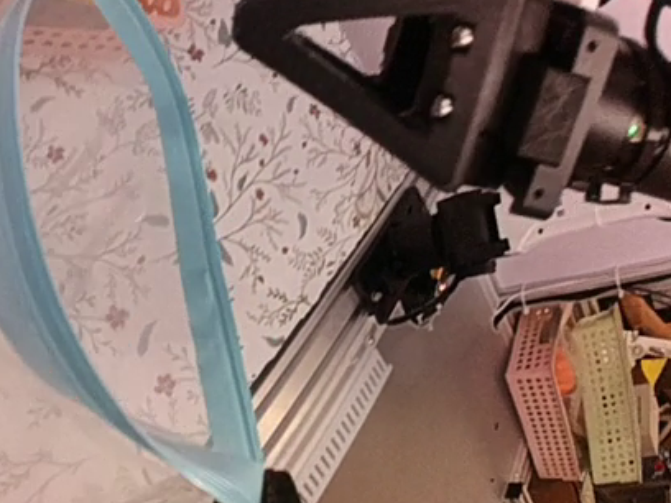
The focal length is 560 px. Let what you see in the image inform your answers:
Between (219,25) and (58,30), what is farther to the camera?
(219,25)

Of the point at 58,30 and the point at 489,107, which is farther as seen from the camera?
the point at 58,30

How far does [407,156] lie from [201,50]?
0.38 meters

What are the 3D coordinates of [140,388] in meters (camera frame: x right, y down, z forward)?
(-0.135, 0.099, 0.372)

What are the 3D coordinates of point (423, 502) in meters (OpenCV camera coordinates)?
(0.111, 0.299, 0.625)

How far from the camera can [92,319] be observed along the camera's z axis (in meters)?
0.35

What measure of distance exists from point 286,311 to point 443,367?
291mm

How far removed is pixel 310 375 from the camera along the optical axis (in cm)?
51.1

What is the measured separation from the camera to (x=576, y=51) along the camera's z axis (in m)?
0.14

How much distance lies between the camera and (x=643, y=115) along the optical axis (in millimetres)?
176

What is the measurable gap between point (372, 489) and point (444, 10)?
51.9 cm

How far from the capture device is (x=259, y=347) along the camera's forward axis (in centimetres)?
46.9

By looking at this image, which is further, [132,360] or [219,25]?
[219,25]

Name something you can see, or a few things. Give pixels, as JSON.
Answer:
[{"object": "light-blue zipper", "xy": [186, 232]}]

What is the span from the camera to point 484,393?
79.1 cm

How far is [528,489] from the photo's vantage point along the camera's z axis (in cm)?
89.6

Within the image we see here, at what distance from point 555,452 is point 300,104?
2.322 ft

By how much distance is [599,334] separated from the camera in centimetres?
84.1
